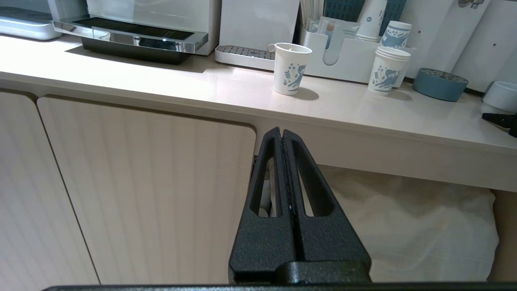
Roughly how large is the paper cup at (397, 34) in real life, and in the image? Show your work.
Actual size: about 5.6 cm
Endpoints: (385, 31), (407, 38)
Size in pixels = sqrt((407 - 385)^2 + (38 - 31)^2) = 23 px
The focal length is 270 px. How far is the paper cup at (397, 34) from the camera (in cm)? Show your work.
Depth = focal length * actual size / size in pixels = 270 * 5.6 / 23 = 65.7 cm
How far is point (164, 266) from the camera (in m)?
0.751
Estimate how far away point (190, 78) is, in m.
0.557
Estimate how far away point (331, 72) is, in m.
0.680
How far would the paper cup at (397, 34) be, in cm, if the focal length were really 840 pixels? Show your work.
Depth = focal length * actual size / size in pixels = 840 * 5.6 / 23 = 204.5 cm
